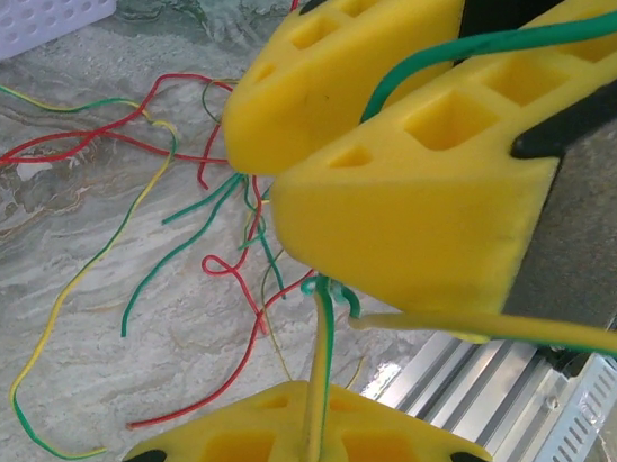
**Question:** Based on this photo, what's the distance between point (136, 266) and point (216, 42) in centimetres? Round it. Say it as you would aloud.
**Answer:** twenty-two centimetres

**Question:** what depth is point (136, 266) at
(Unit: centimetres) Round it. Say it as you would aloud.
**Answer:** thirty-one centimetres

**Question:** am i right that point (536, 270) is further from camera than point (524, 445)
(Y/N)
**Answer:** N

